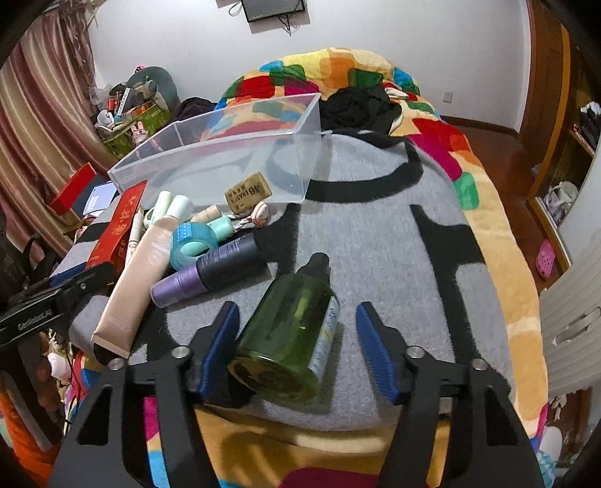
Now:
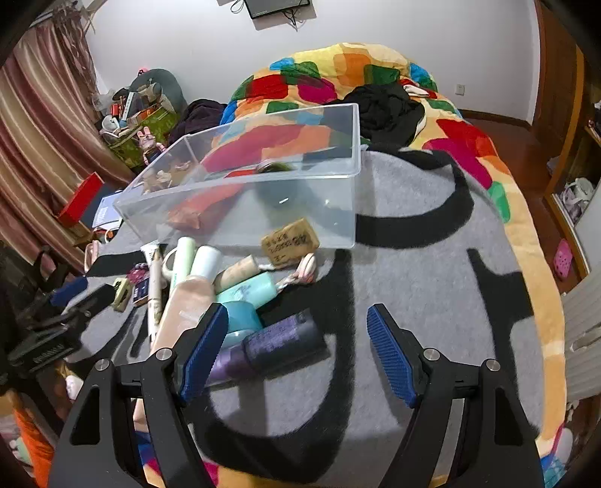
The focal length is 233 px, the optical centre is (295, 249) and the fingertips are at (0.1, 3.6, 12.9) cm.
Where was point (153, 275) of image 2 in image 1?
[135, 223]
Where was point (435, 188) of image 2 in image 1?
[386, 160]
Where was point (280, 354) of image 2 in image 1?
[226, 266]
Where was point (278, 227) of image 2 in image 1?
[240, 184]
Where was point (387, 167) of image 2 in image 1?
[345, 145]
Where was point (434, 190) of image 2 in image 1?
[385, 162]
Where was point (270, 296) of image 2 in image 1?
[227, 234]
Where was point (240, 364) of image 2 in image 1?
[193, 280]
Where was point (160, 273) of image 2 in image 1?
[142, 223]
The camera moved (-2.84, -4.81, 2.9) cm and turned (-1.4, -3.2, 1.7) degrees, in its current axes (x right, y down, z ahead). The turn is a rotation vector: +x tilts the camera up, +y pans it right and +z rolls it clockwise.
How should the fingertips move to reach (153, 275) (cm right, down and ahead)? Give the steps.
Match in image 1: (135, 223)
Lens distortion: too large to triangulate
Estimated depth ≈ 17.1 cm
Right of the camera ≈ -12.1 cm
Down from the camera ≈ 2.2 cm
From the fingertips = (right, down, depth) - fingertips = (-12.1, 2.2, 17.1) - (0.1, 3.6, 12.9) = (-12.2, -1.4, 4.2) cm
Would the fingertips close on that exact spot? no
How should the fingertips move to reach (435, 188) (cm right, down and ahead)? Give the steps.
Match in image 1: (386, 160)
Lens distortion: noticeable, but triangulation still works here
Without the rotation = (386, 160) rotated by (1.4, 3.2, -1.7) degrees = (399, 148)
Parallax in y = 148 - 188 = -40 px
Pixels from centre = 148 - 249 = -101 px
Depth = (focal length * move down - pixels from centre * move ahead) / parallax = (233 * (-4.81) - (-101) * 2.9) / (-40) = (-1120.73 - (-292.9)) / (-40) = -827.83 / (-40) = 20.7 cm
Right of the camera ≈ 14.8 cm
Down from the camera ≈ -6.4 cm
From the fingertips = (right, down, depth) - fingertips = (14.8, -6.4, 20.7) - (0.1, 3.6, 12.9) = (14.7, -10.0, 7.8) cm
Would the fingertips close on that exact spot? no
